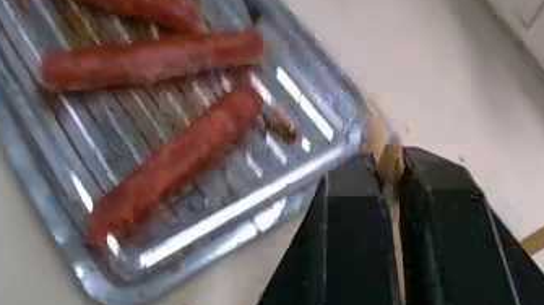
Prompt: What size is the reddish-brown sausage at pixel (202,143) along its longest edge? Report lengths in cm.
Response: ~9.0 cm.

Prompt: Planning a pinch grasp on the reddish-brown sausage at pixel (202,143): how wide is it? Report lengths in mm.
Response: ~18 mm.

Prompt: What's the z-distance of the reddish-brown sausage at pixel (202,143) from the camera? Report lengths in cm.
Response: ~25.8 cm.

